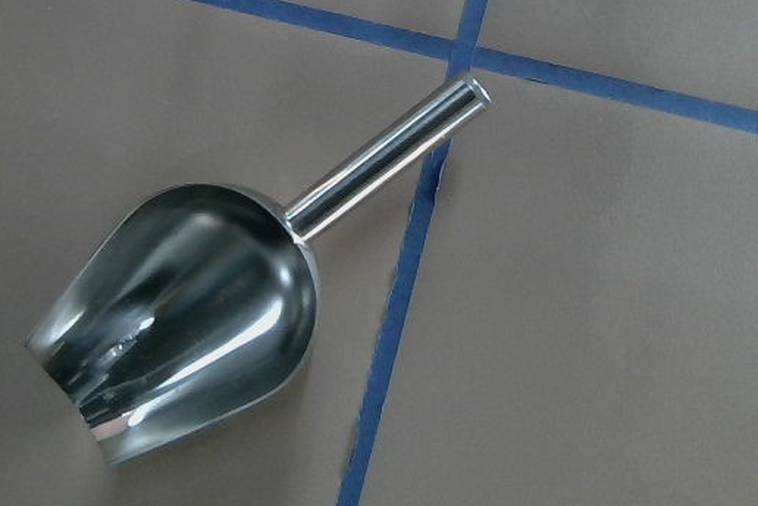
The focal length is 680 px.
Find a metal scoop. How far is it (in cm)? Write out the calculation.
Pixel: (185, 321)
Endpoints: (70, 398), (487, 96)
Apparent size = √((487 − 70)² + (398 − 96)²) = 515 px
Actual size ≈ 22.9 cm
Depth = focal length × actual size ÷ apparent size = 680 × 22.9 ÷ 515 = 30.2 cm
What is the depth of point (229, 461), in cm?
32.3
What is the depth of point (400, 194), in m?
0.321
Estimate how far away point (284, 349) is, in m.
0.295
